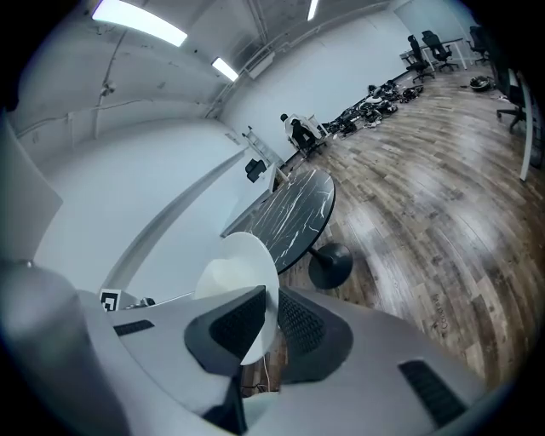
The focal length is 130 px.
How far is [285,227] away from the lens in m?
0.619

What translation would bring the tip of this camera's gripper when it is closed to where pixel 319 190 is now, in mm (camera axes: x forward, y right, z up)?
(482, 232, 203)

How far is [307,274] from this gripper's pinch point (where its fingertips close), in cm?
124.1

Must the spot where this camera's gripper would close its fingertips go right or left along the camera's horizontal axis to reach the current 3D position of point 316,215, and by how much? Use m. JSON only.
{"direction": "right", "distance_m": 0.181}

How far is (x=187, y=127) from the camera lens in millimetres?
2191

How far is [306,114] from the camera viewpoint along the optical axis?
3.365m

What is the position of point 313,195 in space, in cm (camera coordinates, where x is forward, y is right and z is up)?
(60.2, 19.9, 12.6)

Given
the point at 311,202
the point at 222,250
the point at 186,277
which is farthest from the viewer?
the point at 186,277

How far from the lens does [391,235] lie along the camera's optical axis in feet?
2.560

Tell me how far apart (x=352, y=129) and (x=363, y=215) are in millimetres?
2478

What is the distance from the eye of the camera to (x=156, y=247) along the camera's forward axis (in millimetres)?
1013

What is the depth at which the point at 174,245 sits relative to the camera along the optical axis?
3.859 ft

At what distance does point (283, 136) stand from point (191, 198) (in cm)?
375.1

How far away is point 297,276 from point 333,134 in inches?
141.19

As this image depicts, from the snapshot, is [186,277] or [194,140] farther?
[194,140]

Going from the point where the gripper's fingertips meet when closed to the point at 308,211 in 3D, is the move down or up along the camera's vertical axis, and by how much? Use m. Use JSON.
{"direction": "up", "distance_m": 0.096}

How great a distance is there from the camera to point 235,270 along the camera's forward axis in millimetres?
151

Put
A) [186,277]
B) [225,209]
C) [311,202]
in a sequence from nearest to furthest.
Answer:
[311,202] < [186,277] < [225,209]

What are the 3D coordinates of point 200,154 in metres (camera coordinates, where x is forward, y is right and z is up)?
(2.083, -1.368, 1.266)

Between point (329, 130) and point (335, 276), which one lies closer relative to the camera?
point (335, 276)

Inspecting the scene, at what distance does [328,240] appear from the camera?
125.2 cm

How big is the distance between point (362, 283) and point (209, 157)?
2.956 metres

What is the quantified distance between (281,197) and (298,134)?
8.079 feet

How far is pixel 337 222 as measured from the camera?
1.288 metres

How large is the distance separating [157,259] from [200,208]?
0.907m

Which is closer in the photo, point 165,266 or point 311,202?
point 311,202

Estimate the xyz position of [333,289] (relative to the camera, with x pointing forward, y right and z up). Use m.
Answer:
(0.908, 0.485, -0.544)
